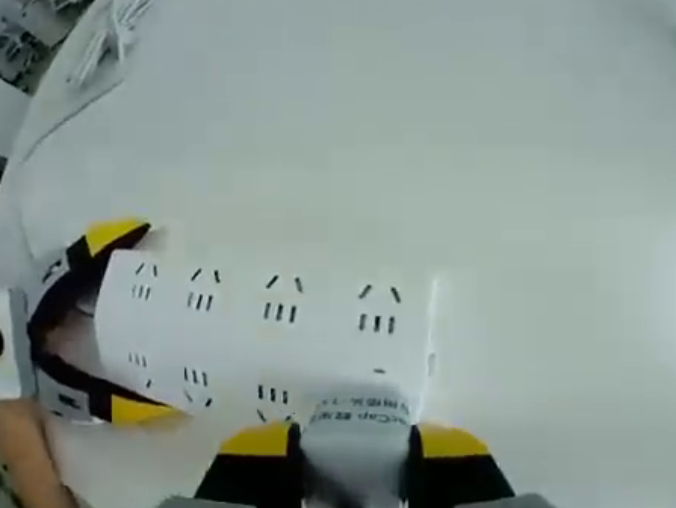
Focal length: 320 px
From the camera, how far is the surface at (176, 212)? 0.200 m
Judging by depth only, is the surface at (433, 173) nearer to the viewer than the surface at (133, 194)? True or false? true
Estimate the true distance between the surface at (442, 147) and the surface at (133, 194). 0.225 m
Judging by depth only, is the surface at (442, 147) nearer to the viewer than the surface at (300, 339)? True or false? false
